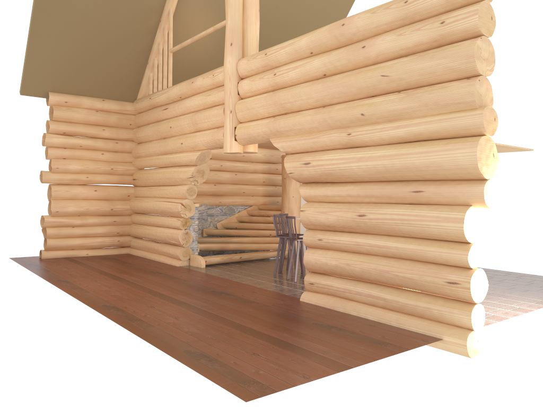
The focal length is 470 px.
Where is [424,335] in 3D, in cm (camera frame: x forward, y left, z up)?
(586, -191, -165)

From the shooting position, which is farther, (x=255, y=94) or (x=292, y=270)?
(x=292, y=270)

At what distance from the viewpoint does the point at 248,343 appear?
5.47 meters

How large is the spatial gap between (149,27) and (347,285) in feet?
29.8

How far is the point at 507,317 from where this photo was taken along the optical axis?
684 centimetres

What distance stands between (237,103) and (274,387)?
6377mm

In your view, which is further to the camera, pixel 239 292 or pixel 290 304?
pixel 239 292

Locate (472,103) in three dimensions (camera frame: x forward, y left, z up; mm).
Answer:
(5571, -2384, 1191)

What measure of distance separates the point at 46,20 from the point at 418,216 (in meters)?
9.91

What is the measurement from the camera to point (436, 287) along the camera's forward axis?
587 cm

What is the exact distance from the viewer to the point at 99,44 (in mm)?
12124

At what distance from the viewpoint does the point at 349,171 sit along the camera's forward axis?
6.98 m

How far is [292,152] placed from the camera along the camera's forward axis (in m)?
8.23

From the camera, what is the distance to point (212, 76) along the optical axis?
10199mm

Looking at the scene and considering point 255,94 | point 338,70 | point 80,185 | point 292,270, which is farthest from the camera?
point 80,185

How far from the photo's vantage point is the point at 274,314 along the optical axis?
6.82 metres

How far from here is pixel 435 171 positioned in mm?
5904

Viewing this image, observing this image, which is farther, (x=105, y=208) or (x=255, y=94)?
(x=105, y=208)

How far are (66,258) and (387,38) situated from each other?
9873 mm

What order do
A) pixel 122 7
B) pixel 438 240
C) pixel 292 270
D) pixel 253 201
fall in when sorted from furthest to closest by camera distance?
pixel 253 201, pixel 122 7, pixel 292 270, pixel 438 240

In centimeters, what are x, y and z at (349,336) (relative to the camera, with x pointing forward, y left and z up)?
(578, -96, -164)

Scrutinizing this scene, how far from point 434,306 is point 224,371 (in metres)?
2.86

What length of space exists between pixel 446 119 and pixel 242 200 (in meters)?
8.66
